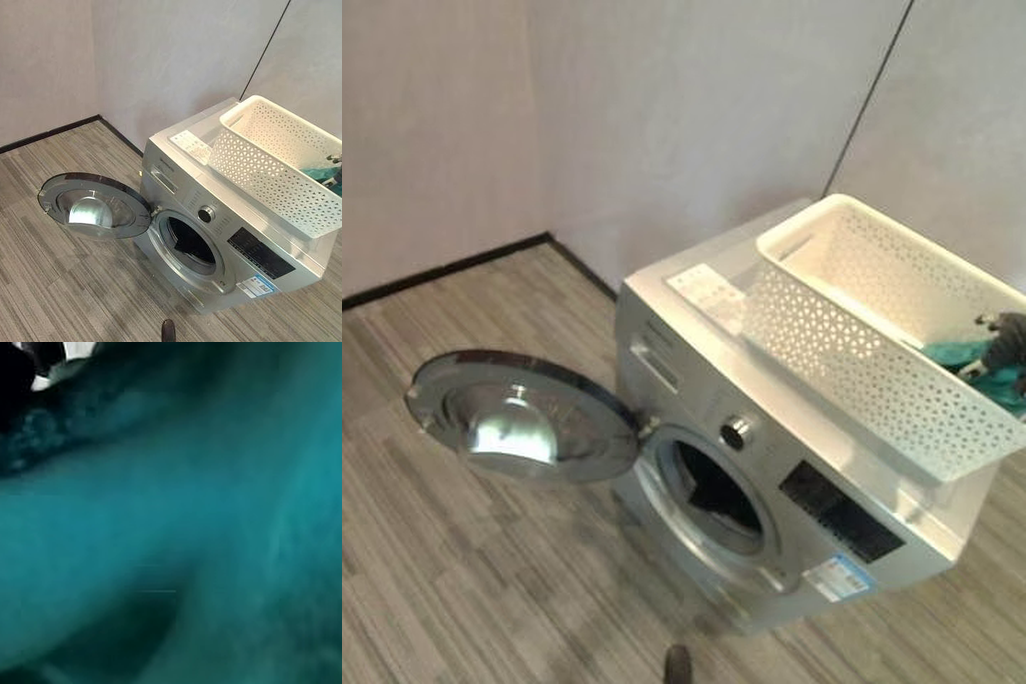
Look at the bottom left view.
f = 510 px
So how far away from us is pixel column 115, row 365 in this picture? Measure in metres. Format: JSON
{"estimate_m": 0.065}
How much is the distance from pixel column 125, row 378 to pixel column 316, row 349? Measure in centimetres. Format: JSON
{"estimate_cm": 2.4}
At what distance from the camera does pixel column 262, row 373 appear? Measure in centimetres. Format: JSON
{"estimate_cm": 6.1}
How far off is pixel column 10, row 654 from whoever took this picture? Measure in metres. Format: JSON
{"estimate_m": 0.060}
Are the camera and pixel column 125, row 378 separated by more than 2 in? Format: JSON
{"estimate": true}
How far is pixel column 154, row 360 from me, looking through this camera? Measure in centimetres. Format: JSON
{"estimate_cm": 6.4}
